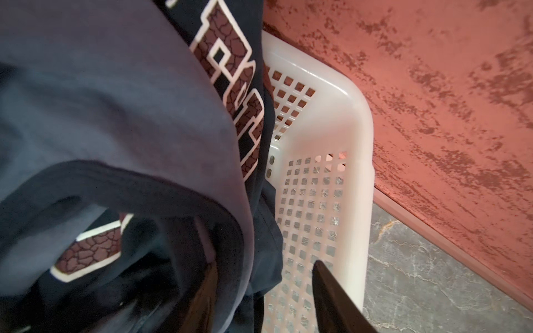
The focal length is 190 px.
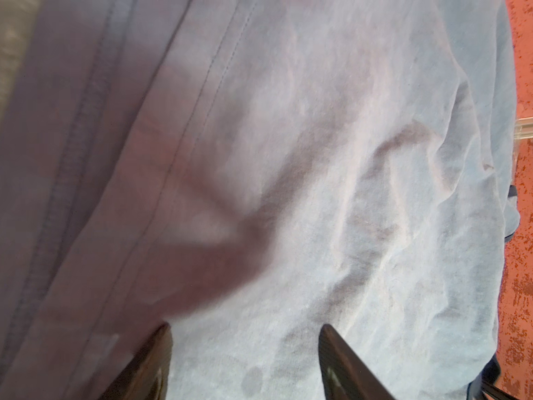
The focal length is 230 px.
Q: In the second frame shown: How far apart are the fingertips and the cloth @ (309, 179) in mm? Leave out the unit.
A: 77
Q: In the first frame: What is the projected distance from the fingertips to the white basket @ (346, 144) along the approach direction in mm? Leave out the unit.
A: 86
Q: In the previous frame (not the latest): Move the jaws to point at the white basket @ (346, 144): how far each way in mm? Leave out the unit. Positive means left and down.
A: [-70, -32]
